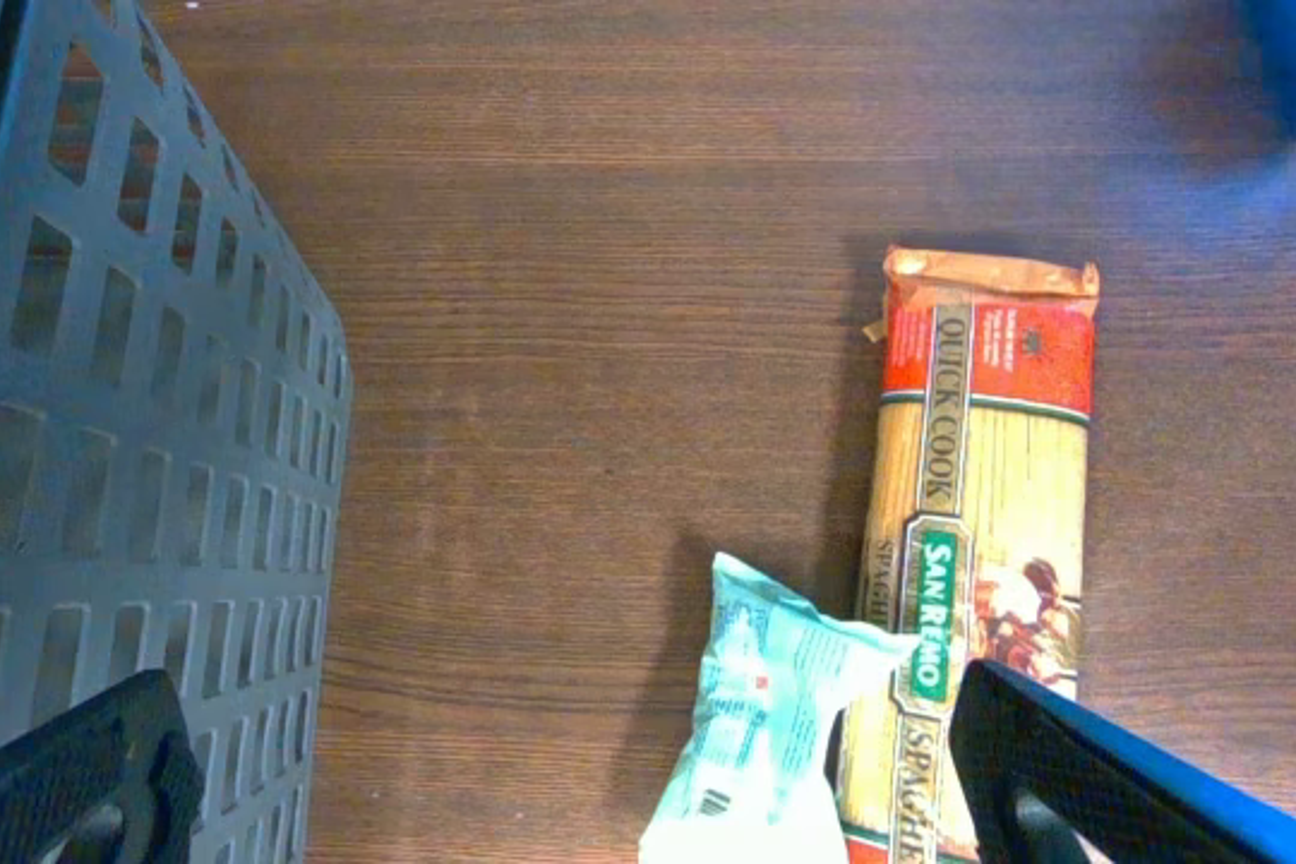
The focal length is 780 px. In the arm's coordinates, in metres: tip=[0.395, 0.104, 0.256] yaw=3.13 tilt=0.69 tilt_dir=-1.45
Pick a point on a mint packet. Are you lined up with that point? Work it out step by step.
Mint packet: at (793, 661)
Going straight down, the gripper lands at: (632, 643)
Gap right in the image: about 0.065 m
Gap up in the image: about -0.004 m
Image right, in the arm's axes = (cos(yaw), sin(yaw)) = (cos(3.13), sin(3.13)) = (-1.000, 0.012)
Image up, in the arm's axes = (-sin(yaw), cos(yaw)) = (-0.012, -1.000)
Move = gap right * image right + gap up * image up = 0.065 * (-1.000, 0.012) + (-0.004) * (-0.012, -1.000) = (-0.065, 0.005) m
Goal = tip + move = (0.395, 0.104) + (-0.065, 0.005) = (0.330, 0.109) m
Distance to move = sqrt((-0.065)^2 + 0.005^2) = 0.065 m
Lined up (within 0.02 m)? 0.065 >= 0.02, so no
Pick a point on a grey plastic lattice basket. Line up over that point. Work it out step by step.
Grey plastic lattice basket: at (94, 543)
Going straight down, the gripper lands at: (632, 643)
Gap right in the image: about -0.108 m
Gap up in the image: about 0.026 m
Image right, in the arm's axes = (cos(yaw), sin(yaw)) = (cos(3.13), sin(3.13)) = (-1.000, 0.012)
Image up, in the arm's axes = (-sin(yaw), cos(yaw)) = (-0.012, -1.000)
Move = gap right * image right + gap up * image up = -0.108 * (-1.000, 0.012) + 0.026 * (-0.012, -1.000) = (0.108, -0.027) m
Goal = tip + move = (0.395, 0.104) + (0.108, -0.027) = (0.503, 0.077) m
Distance to move = sqrt(0.108^2 + (-0.027)^2) = 0.111 m
Lined up before the move (within 0.02 m)? 0.111 >= 0.02, so no
